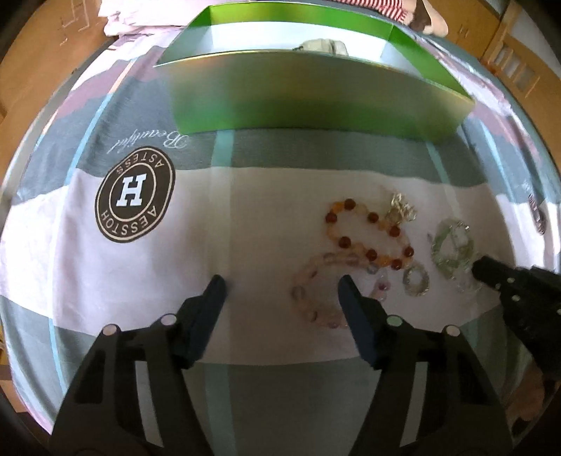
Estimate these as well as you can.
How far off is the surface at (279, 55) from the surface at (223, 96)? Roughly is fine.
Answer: 5 cm.
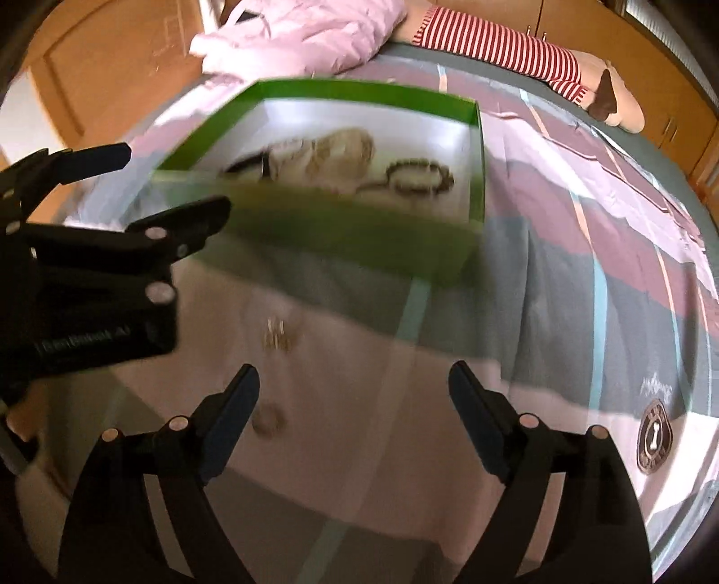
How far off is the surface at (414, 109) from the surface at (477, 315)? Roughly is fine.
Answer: 24 cm.
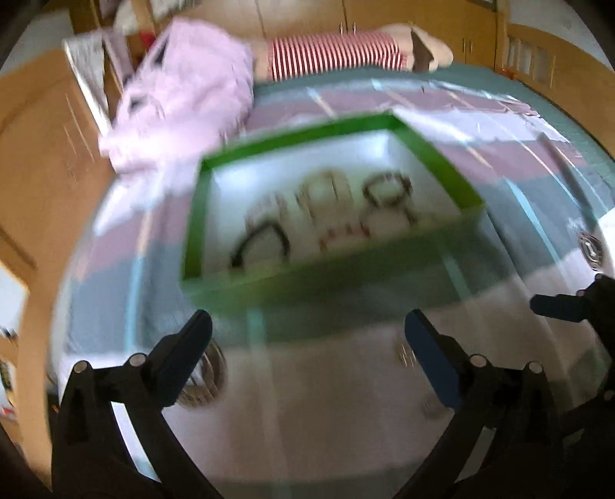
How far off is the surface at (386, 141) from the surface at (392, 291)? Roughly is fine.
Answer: 23 cm.
